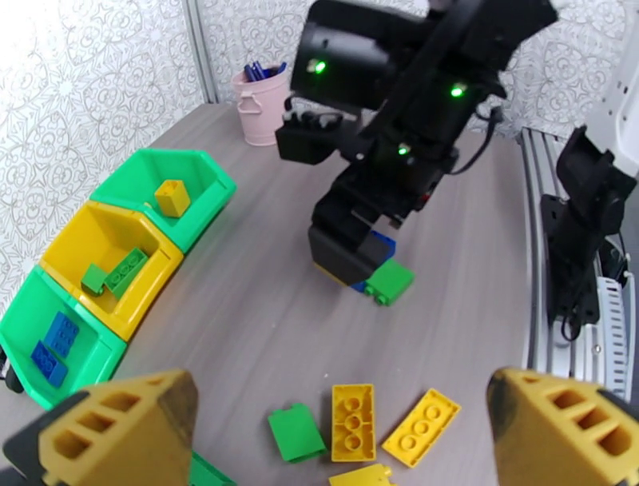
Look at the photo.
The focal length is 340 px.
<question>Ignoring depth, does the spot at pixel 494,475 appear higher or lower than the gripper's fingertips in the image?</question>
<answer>lower</answer>
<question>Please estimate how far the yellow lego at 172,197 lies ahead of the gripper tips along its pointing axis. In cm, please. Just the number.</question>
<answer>31.5</answer>
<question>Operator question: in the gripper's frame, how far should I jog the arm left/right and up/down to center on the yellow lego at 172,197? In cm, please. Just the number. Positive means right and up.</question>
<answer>[-21.4, -5.7]</answer>
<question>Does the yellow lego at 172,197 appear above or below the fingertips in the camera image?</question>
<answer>above</answer>
